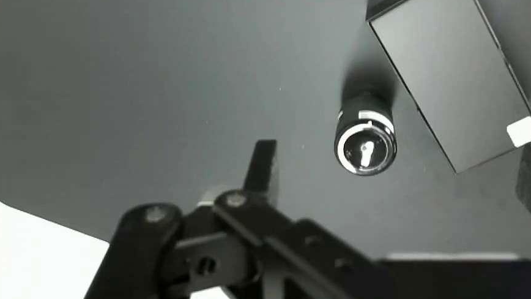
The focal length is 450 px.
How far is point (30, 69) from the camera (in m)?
0.597
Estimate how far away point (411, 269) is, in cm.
9.3
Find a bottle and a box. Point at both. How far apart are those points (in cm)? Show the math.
Bottle: pixel (365, 144), depth ≈ 44.8 cm
Box: pixel (453, 68), depth ≈ 45.5 cm
Difference in the image plane ≈ 11.9 cm
Depth difference = 45.5 - 44.8 = 0.7 cm
Straight-line distance = √(difference in the image plane² + depth difference²) = √(11.9² + 0.7²) = 11.9 cm
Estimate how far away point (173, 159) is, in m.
0.621
